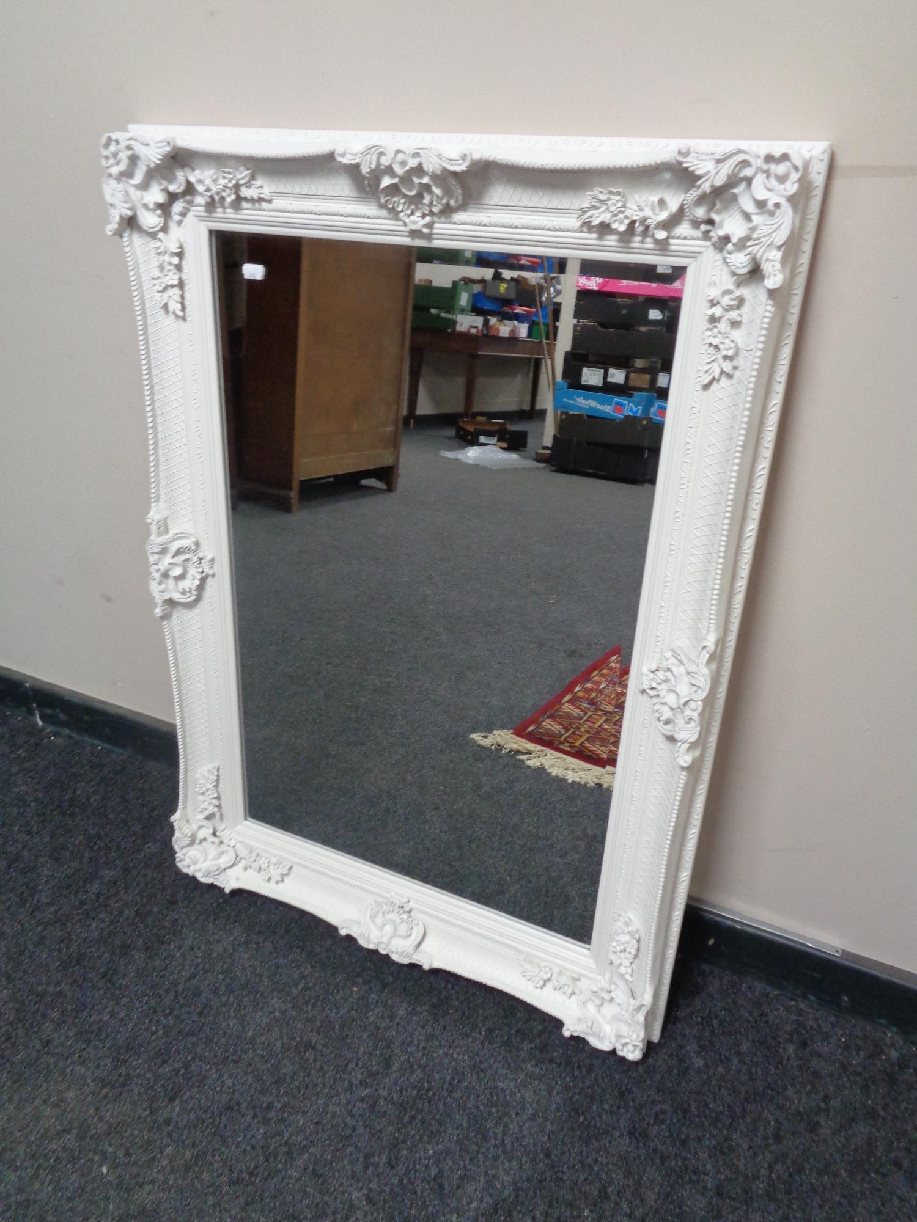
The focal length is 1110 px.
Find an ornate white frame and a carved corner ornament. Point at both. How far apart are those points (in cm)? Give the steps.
Ornate white frame: at (689, 507), depth ≈ 119.2 cm
Carved corner ornament: at (716, 206), depth ≈ 111.2 cm
Gap across the image ≈ 29.4 cm
Depth gap = 119.2 - 111.2 = 8.0 cm
Straight-line distance = √(gap across the image² + depth gap²) = √(29.4² + 8.0²) = 30.5 cm
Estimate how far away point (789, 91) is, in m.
1.128
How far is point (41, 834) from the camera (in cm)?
169.3
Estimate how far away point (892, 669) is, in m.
1.280
